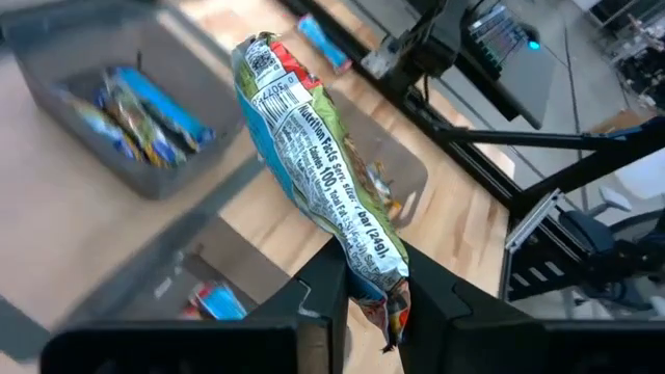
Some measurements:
How far do you reckon the granola bar near x=313, y=167 is from the surface at x=466, y=223?
[A] 58 cm
[B] 102 cm
[A] 58 cm
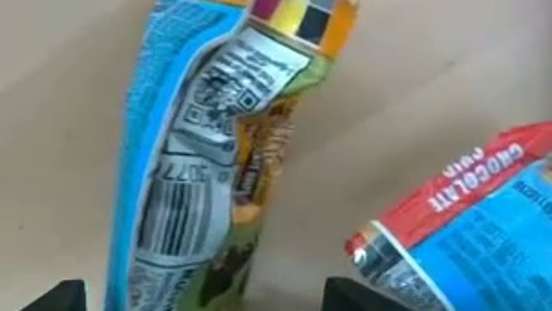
How far do you reckon the surface at x=4, y=214 is from the surface at x=152, y=85?
[A] 10 cm
[B] 5 cm
[C] 3 cm
[B] 5 cm
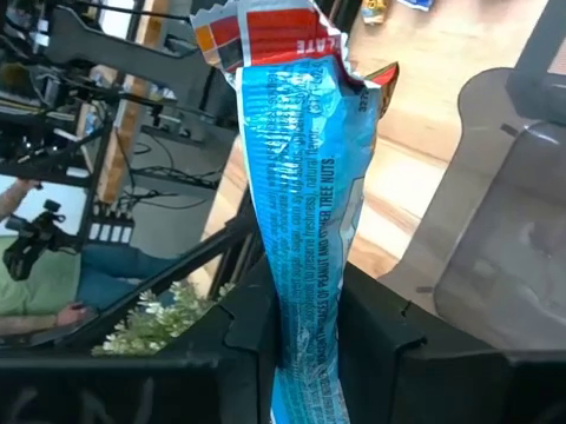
How far do you reckon the surface at x=473, y=143 is from the slim blue granola bar near x=303, y=224?
[A] 45 cm
[B] 14 cm
[C] 25 cm
[D] 82 cm
[C] 25 cm
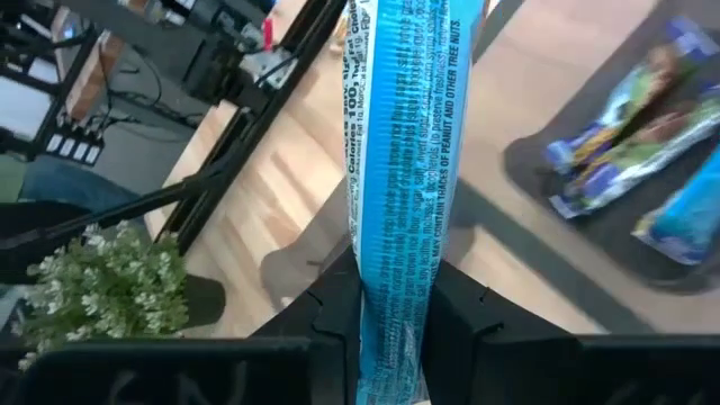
How far do you reckon the surface at x=469, y=383 is from the blue wrapper near x=399, y=135?
[A] 8 cm
[B] 5 cm
[C] 14 cm
[D] 3 cm
[B] 5 cm
